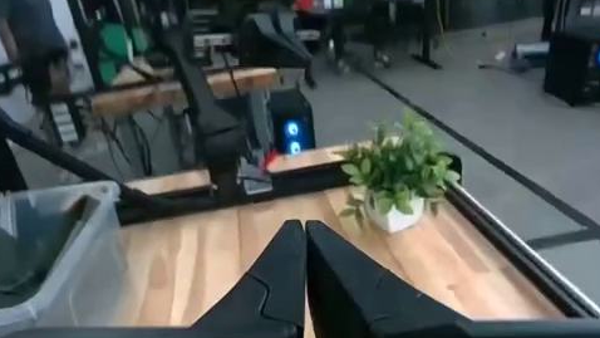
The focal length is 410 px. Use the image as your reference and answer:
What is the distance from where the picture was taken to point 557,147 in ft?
8.572

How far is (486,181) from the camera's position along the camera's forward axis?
2.354 metres

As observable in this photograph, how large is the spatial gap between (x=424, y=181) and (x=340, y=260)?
526 millimetres

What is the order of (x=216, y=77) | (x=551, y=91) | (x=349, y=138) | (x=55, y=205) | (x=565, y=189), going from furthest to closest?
(x=551, y=91), (x=349, y=138), (x=565, y=189), (x=216, y=77), (x=55, y=205)

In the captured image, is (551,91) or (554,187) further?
(551,91)

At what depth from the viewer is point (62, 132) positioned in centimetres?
172.4

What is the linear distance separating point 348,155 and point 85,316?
41.0cm

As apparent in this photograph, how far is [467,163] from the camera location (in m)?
2.557

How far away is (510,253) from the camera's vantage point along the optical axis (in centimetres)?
55.7

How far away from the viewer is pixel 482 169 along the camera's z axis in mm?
2474

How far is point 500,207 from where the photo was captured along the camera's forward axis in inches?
82.96

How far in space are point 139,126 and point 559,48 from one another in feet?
10.437

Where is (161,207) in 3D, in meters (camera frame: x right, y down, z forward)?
(-0.253, 0.071, 0.730)

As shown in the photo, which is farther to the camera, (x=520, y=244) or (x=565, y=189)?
(x=565, y=189)

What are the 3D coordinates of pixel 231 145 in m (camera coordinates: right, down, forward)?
(-0.118, -0.041, 0.695)

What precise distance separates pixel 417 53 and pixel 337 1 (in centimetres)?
116.5

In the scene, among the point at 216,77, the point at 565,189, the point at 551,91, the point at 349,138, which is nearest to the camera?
the point at 216,77

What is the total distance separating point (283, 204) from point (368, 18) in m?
4.295

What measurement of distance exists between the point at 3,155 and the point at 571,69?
3634mm

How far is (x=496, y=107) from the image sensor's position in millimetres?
3325

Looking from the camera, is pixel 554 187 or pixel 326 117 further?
pixel 326 117

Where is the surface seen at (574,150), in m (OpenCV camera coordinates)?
(1.638, -0.112, 2.559)

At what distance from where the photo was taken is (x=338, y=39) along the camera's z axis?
466.6 centimetres
